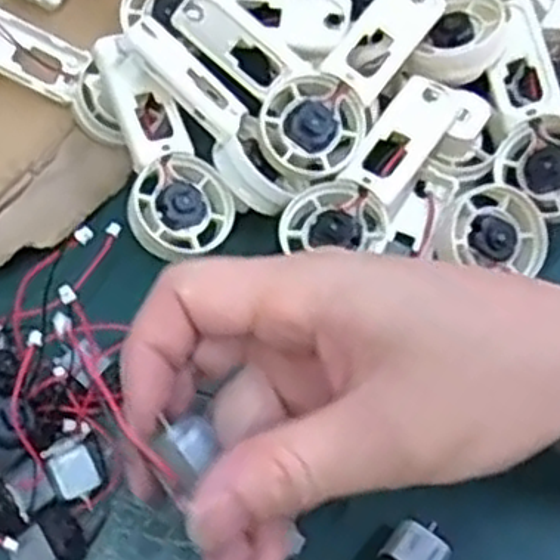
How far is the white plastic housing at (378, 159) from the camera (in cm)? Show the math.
Edge pixels: (445, 86), (284, 253)
Real size ≈ 9.0 cm
Apparent size = √((445 - 284)² + (253 - 86)²) = 232 px
Focal length ≈ 950 px
Distance = focal length × real size / apparent size = 950 × 9.0 / 232 = 36.9 cm
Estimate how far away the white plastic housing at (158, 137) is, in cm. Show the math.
Edge pixels: (93, 45), (214, 251)
Real size ≈ 9.3 cm
Apparent size = √((214 - 93)² + (251 - 45)²) = 239 px
Distance = focal length × real size / apparent size = 950 × 9.3 / 239 = 37.0 cm
